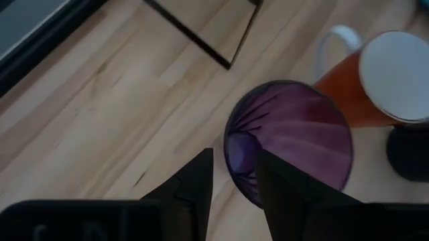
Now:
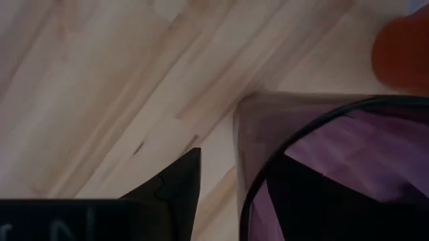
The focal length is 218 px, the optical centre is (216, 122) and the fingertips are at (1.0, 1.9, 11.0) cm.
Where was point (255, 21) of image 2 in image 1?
[227, 87]
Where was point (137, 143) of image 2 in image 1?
[139, 175]
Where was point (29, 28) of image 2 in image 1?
[72, 90]
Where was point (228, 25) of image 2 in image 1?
[209, 90]
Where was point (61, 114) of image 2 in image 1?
[82, 149]
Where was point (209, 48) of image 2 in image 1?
[196, 104]
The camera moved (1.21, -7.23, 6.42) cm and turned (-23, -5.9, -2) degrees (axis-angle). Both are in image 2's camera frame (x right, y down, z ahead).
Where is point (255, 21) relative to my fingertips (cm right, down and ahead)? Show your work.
In image 1: (227, 87)
Lens distortion: small
Without the rotation = (227, 87) rotated by (23, 5.9, 2) degrees = (257, -15)
Disparity in y = -15 − 21 = -36 px
Pixels from centre = -15 − 122 = -137 px
Depth = (focal length × move down − pixels from centre × move ahead) / disparity = (218 × (-7.23) − (-137) × 6.42) / (-36) = (-1576.14 − (-879.54)) / (-36) = -696.6 / (-36) = 19.4 cm
Right of the camera ≈ 3.6 cm
Down from the camera ≈ -9.1 cm
From the fingertips = (right, down, depth) − fingertips = (3.6, -9.1, 19.4) − (1.0, 1.9, 11.0) = (2.6, -11.0, 8.4) cm
Would the fingertips close on that exact spot? no
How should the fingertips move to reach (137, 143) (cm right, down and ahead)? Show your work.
In image 1: (139, 175)
Lens distortion: small
Without the rotation = (139, 175) rotated by (23, 5.9, 2) degrees = (164, 84)
Disparity in y = 84 − 143 = -59 px
Pixels from centre = 84 − 122 = -38 px
Depth = (focal length × move down − pixels from centre × move ahead) / disparity = (218 × (-7.23) − (-38) × 6.42) / (-59) = (-1576.14 − (-243.96)) / (-59) = -1332.18 / (-59) = 22.6 cm
Right of the camera = (x − centre x) × depth / focal length = (137 − 216) × 22.6 / 218 = -8.2 cm
Down from the camera = (y − centre y) × depth / focal length = (143 − 122) × 22.6 / 218 = 2.2 cm
From the fingertips = (right, down, depth) − fingertips = (-8.2, 2.2, 22.6) − (1.0, 1.9, 11.0) = (-9.2, 0.3, 11.6) cm
Would the fingertips close on that exact spot? no
